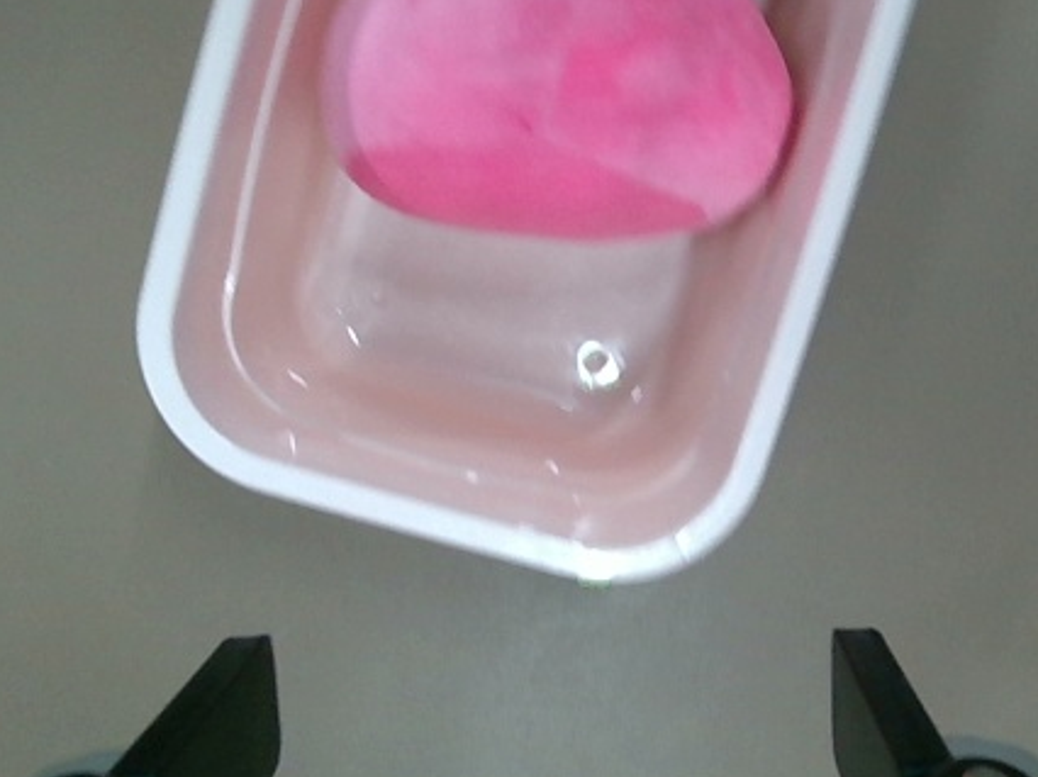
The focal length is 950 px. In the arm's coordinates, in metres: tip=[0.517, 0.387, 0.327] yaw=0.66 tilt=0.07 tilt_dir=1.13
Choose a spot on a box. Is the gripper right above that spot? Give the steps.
Box: pixel (549, 405)
Spot straight below the gripper: (549, 374)
Offset right in the image: about -0.001 m
Offset up in the image: about -0.016 m
Image right, in the arm's axes = (cos(yaw), sin(yaw)) = (cos(0.66), sin(0.66)) = (0.790, 0.613)
Image up, in the arm's axes = (-sin(yaw), cos(yaw)) = (-0.613, 0.790)
Move = offset right * image right + offset up * image up = -0.001 * (0.790, 0.613) + (-0.016) * (-0.613, 0.790) = (0.009, -0.013) m
New position = tip + move = (0.517, 0.387) + (0.009, -0.013) = (0.526, 0.374) m
Length of the move = sqrt(0.009^2 + (-0.013)^2) = 0.016 m
Lined up (within 0.02 m)? 0.016 < 0.02, so yes
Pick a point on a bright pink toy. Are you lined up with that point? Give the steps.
Bright pink toy: pixel (554, 64)
Spot straight below the gripper: (549, 374)
Offset right in the image: about 0.004 m
Offset up in the image: about 0.130 m
Image right, in the arm's axes = (cos(yaw), sin(yaw)) = (cos(0.66), sin(0.66)) = (0.790, 0.613)
Image up, in the arm's axes = (-sin(yaw), cos(yaw)) = (-0.613, 0.790)
Move = offset right * image right + offset up * image up = 0.004 * (0.790, 0.613) + 0.130 * (-0.613, 0.790) = (-0.077, 0.105) m
New position = tip + move = (0.517, 0.387) + (-0.077, 0.105) = (0.440, 0.492) m
Length of the move = sqrt((-0.077)^2 + 0.105^2) = 0.130 m
Lined up (within 0.02 m)? 0.130 >= 0.02, so no
